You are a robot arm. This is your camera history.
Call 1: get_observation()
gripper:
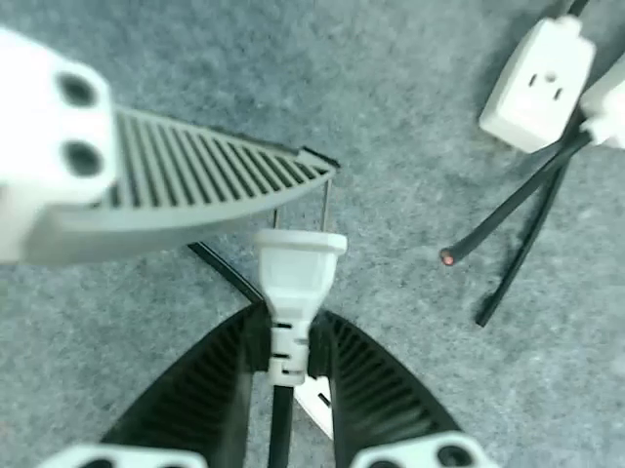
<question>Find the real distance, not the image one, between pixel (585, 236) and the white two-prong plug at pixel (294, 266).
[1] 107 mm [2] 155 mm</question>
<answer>2</answer>
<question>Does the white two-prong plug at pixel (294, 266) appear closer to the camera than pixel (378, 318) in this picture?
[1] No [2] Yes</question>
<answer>2</answer>
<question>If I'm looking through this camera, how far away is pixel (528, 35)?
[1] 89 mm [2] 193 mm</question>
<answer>2</answer>
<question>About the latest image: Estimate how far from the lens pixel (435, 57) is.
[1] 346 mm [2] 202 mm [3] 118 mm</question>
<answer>2</answer>
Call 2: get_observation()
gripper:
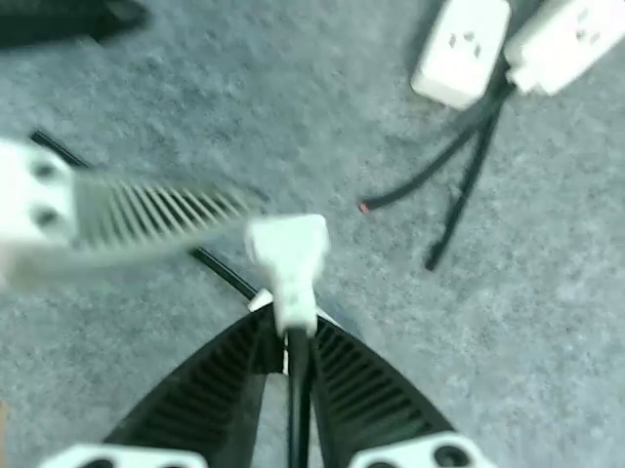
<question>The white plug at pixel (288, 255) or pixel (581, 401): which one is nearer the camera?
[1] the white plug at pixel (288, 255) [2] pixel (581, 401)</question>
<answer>1</answer>
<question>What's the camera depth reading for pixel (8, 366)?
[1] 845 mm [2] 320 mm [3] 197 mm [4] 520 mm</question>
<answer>3</answer>
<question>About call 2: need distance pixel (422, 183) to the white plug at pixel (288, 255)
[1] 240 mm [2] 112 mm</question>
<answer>2</answer>
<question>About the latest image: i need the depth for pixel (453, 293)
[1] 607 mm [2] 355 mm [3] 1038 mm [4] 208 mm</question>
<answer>4</answer>
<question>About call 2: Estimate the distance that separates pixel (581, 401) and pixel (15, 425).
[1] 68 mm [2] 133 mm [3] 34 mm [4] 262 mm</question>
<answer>4</answer>
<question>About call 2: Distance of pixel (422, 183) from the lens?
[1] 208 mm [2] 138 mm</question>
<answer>1</answer>
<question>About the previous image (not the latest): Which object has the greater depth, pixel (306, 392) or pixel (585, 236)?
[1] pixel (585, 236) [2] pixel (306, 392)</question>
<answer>1</answer>
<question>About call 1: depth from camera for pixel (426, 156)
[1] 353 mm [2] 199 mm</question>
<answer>2</answer>
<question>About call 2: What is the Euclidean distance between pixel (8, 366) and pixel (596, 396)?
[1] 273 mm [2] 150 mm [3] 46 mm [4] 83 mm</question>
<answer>1</answer>
